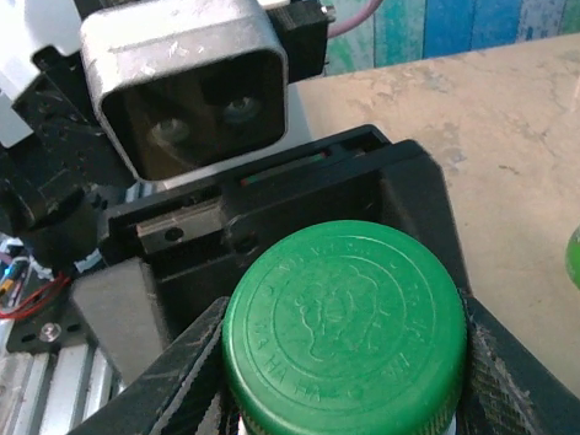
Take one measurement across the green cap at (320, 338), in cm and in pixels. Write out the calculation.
True size: about 3.8 cm
Opposite edges: (223, 338), (465, 338)
Apparent size = 465 - 223 = 242 px
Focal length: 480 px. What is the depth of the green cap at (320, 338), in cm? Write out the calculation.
Depth = focal length * true size / apparent size = 480 * 3.8 / 242 = 7.5 cm
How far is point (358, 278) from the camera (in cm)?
8.0
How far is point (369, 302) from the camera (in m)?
0.078
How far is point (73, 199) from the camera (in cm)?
38.9
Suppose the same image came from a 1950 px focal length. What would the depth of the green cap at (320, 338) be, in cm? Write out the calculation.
Depth = focal length * true size / apparent size = 1950 * 3.8 / 242 = 30.6 cm
